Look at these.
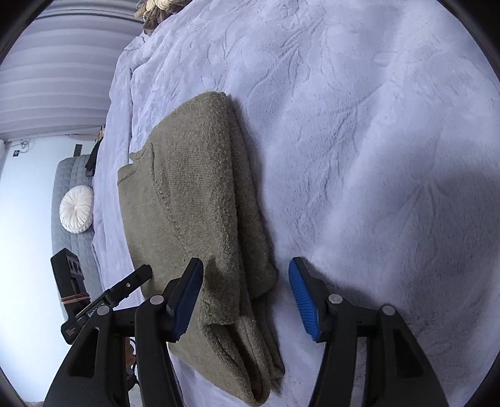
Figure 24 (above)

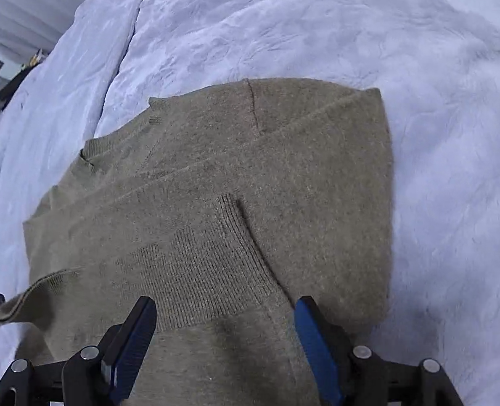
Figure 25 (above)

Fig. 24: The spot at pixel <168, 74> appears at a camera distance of 18.2cm.
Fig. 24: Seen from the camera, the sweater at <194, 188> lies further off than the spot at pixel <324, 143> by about 4.6cm.
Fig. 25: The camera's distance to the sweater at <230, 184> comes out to 18.5cm.
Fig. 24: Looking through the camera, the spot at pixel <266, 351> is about 12.2cm away.
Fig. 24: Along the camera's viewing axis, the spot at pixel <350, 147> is 8.2cm out.
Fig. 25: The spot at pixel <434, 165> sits 14.0cm from the camera.
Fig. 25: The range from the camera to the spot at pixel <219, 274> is 16.5cm.
